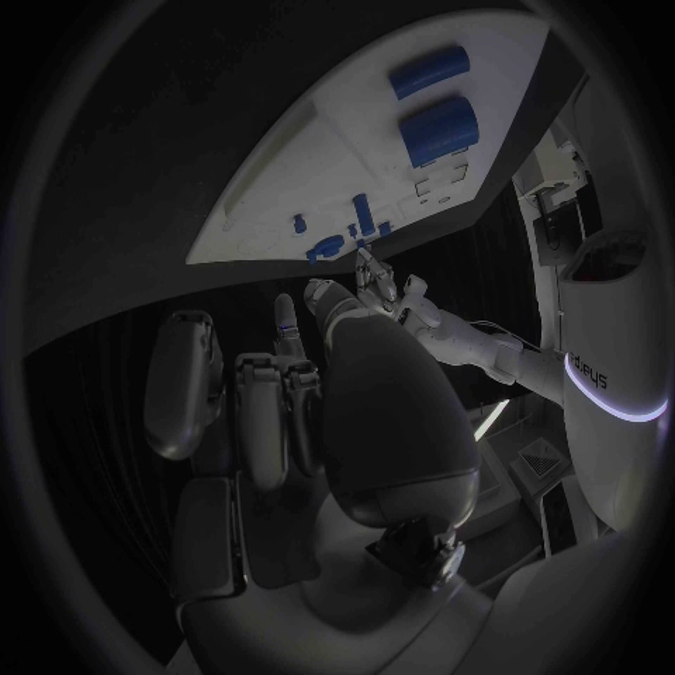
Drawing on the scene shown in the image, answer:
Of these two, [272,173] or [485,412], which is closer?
[272,173]

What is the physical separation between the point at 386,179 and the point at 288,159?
0.142m

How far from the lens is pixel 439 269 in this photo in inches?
44.93

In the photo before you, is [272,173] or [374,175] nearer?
[272,173]

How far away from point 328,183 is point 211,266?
0.220 meters

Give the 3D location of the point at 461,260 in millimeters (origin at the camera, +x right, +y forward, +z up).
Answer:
(943, 1147, 437)

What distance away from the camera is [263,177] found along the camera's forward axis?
4.70 inches

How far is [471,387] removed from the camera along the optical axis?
131.2cm

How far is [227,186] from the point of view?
131mm

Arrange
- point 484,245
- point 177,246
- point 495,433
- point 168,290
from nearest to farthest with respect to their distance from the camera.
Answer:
point 177,246
point 168,290
point 484,245
point 495,433

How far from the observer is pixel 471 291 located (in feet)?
3.897

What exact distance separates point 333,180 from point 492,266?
5.282 feet

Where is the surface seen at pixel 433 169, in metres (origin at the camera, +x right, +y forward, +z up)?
(0.116, 0.165, 0.151)

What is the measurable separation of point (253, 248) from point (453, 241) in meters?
1.380

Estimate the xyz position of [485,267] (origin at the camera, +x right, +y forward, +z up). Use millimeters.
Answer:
(1193, 1148, 423)

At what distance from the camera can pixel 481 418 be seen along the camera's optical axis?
1.345 metres

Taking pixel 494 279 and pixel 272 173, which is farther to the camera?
pixel 494 279

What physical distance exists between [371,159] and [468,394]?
1.703m

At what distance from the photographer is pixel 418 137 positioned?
4.22 inches

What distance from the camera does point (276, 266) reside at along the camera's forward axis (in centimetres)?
41.3

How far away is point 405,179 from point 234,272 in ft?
1.042

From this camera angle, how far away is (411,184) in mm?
224

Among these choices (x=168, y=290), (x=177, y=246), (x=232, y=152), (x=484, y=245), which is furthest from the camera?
(x=484, y=245)
